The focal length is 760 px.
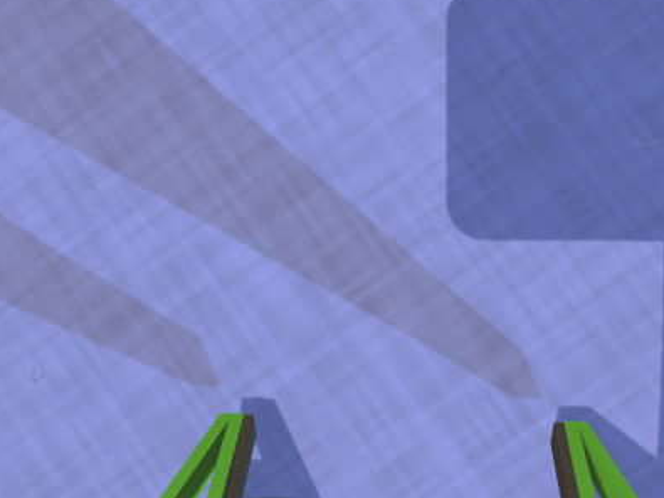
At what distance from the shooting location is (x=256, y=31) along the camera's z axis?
5.07 inches

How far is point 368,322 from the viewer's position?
128 millimetres

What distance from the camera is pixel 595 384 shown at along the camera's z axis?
124 mm

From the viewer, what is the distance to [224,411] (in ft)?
0.43

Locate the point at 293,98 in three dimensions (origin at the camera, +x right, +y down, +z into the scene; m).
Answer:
(-0.006, -0.026, 0.128)

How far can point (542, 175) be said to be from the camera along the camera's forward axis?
0.12 m

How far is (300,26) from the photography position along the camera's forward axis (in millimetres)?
128

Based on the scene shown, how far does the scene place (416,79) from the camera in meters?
0.13

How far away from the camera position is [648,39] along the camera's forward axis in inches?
4.79

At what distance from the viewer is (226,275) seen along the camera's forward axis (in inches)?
5.14

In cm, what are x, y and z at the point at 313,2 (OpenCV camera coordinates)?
(-0.3, -4.2, 12.7)

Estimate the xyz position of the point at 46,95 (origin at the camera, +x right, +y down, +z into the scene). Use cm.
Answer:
(-4.9, -2.6, 13.3)

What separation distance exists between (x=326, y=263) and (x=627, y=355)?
53mm
